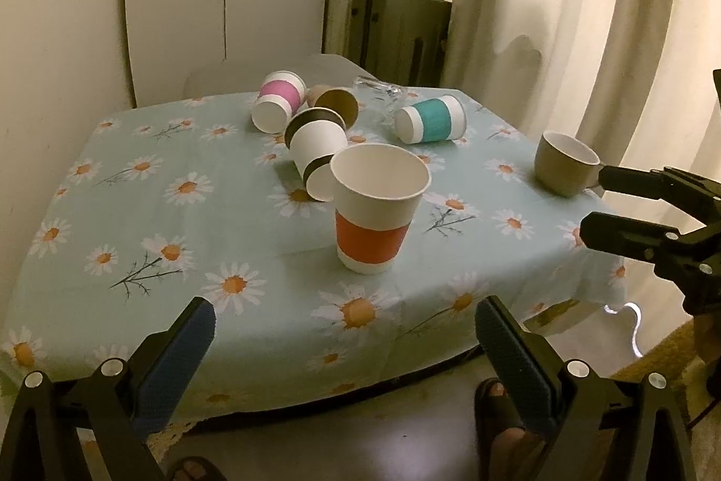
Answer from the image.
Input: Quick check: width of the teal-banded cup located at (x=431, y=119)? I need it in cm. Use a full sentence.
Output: Width-wise, the teal-banded cup located at (x=431, y=119) comes in at 6.1 cm.
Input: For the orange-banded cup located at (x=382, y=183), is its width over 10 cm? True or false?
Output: False.
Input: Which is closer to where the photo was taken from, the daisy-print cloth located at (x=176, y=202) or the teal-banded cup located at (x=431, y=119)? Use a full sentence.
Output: Of the daisy-print cloth located at (x=176, y=202) and the teal-banded cup located at (x=431, y=119), the shallower in depth is the daisy-print cloth.
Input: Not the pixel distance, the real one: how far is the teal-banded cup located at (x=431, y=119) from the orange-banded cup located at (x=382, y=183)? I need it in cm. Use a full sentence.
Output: Between the teal-banded cup located at (x=431, y=119) and the orange-banded cup located at (x=382, y=183), the distance is 22.6 cm.
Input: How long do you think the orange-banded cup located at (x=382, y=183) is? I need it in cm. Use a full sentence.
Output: The estimate for the length of the orange-banded cup located at (x=382, y=183) is 10.3 cm.
